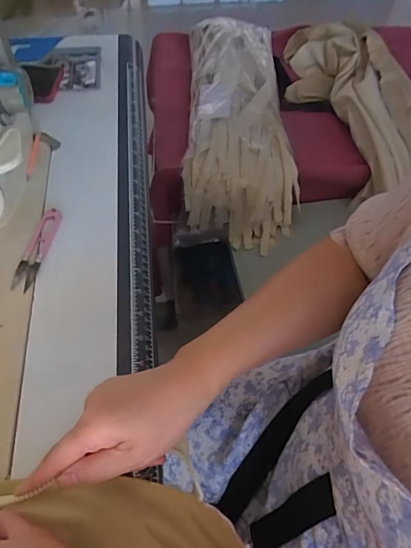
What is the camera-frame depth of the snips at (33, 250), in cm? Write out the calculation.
Edges: (59, 211), (23, 292)
Real size across the line of sight ≈ 9.4 cm
Size in the image = √((59 - 23)² + (292 - 211)²) = 89 px
Focal length ≈ 420 px
Distance from the camera = focal length × real size / size in the image = 420 × 9.4 / 89 = 44.4 cm
